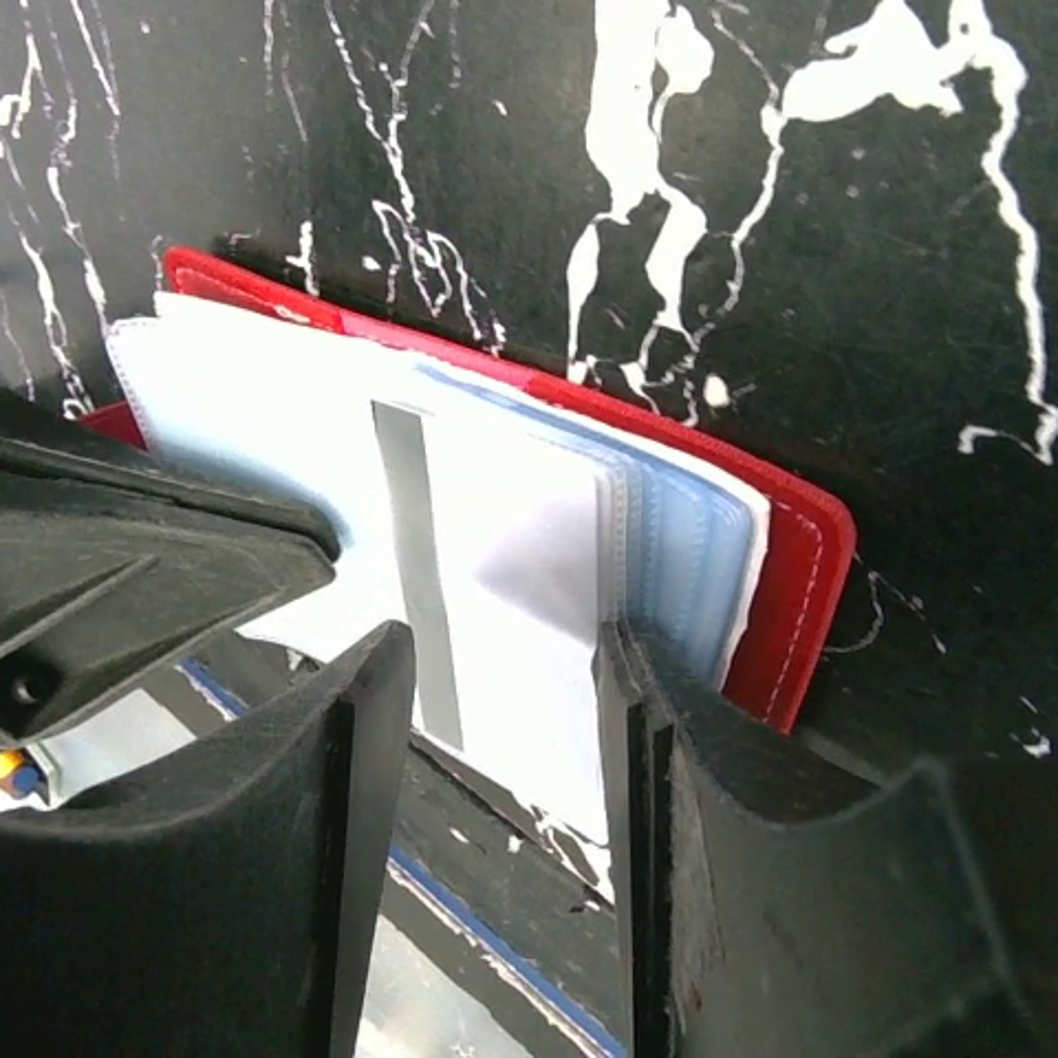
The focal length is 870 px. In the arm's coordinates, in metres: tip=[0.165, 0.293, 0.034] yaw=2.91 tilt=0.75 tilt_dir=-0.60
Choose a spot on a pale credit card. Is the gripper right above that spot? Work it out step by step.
Pale credit card: at (508, 552)
Going straight down, the gripper lands at: (545, 603)
Error right in the image ~ -0.008 m
Error up in the image ~ 0.008 m
Image right, in the arm's axes = (cos(yaw), sin(yaw)) = (cos(2.91), sin(2.91)) = (-0.973, 0.230)
Image up, in the arm's axes = (-sin(yaw), cos(yaw)) = (-0.230, -0.973)
Move = error right * image right + error up * image up = -0.008 * (-0.973, 0.230) + 0.008 * (-0.230, -0.973) = (0.006, -0.010) m
New position = tip + move = (0.165, 0.293) + (0.006, -0.010) = (0.171, 0.283) m
Length of the move = sqrt(0.006**2 + (-0.010)**2) = 0.012 m
Lined up (within 0.02 m)? 0.012 < 0.02, so yes
